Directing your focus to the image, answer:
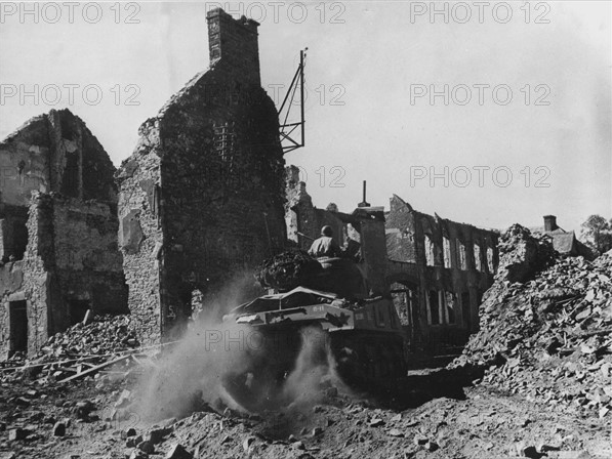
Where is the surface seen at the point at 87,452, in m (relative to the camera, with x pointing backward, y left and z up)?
(-10.00, 3.05, -3.12)

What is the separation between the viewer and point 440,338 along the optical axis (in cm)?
2950

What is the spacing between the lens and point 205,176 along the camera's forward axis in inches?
736

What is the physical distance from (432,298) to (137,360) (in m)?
19.8

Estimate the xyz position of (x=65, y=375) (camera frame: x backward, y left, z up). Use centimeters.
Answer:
(-1491, 502, -305)

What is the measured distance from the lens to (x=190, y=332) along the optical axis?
15.6 m

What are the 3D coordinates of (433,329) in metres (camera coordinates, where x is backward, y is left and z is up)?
(-29.50, -5.24, -4.12)

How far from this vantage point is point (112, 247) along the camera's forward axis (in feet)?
77.8

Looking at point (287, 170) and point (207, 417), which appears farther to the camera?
point (287, 170)

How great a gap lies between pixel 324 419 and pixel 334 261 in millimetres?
3367

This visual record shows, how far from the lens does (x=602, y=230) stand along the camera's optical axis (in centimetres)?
5111

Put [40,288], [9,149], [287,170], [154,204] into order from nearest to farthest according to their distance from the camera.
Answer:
[154,204] < [40,288] < [9,149] < [287,170]

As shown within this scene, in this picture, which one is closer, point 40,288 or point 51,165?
point 40,288

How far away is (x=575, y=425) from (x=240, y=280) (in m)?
11.5

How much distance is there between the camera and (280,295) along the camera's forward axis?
12.4m

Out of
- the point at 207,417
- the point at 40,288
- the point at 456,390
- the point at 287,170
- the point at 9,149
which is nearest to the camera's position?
the point at 207,417

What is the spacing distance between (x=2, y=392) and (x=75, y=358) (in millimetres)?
3614

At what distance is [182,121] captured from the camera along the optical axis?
59.5 ft

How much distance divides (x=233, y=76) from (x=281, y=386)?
10750mm

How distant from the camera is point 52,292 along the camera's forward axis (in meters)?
21.8

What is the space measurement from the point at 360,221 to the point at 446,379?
1356 centimetres

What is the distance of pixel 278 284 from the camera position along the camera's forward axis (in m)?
12.9

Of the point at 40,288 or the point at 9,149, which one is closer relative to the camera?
the point at 40,288
